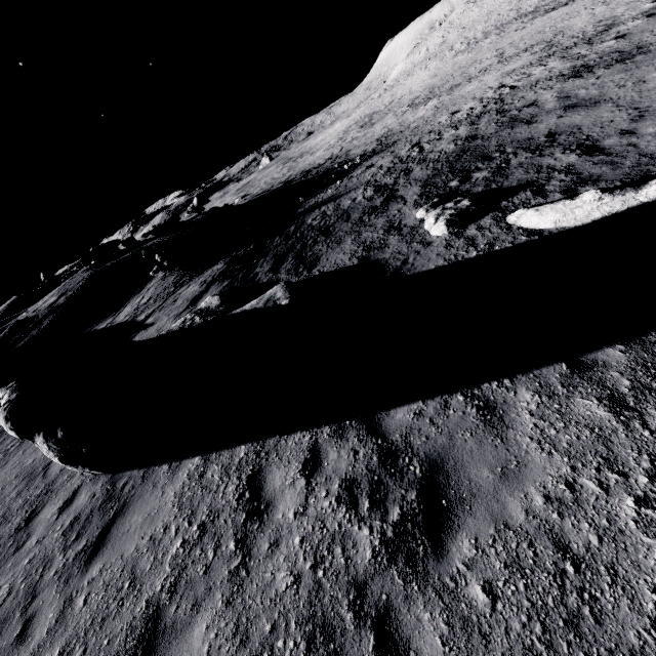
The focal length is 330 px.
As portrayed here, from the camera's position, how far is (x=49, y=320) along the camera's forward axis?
19.0m

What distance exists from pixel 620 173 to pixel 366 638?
10433 millimetres

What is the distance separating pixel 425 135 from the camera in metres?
21.0

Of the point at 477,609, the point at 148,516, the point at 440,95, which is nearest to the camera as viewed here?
the point at 477,609

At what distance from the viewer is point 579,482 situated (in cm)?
353

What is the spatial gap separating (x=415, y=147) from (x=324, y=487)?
67.6 feet

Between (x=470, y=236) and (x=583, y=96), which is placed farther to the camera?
(x=583, y=96)

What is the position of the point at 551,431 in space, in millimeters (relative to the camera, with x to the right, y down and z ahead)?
(2761, 1270, 4043)

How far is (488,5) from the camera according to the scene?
175 ft

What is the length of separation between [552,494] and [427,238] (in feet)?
24.3

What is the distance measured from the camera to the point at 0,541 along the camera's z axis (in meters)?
7.00

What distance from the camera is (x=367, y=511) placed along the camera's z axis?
4254 mm

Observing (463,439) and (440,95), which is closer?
(463,439)

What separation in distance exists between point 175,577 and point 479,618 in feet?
13.2

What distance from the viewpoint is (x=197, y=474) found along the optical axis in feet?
19.9

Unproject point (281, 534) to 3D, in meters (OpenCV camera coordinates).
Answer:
(-0.64, 2.85, 4.52)

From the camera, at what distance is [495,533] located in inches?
138

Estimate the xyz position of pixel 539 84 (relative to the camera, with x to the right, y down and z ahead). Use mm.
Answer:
(11353, -13058, 17594)

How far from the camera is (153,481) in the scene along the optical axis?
21.1ft

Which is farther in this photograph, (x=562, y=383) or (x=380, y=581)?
(x=562, y=383)

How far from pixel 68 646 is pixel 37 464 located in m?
5.94

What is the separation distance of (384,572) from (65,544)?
6214 millimetres

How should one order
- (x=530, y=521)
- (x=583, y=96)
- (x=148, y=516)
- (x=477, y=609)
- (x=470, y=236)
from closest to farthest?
(x=477, y=609), (x=530, y=521), (x=148, y=516), (x=470, y=236), (x=583, y=96)
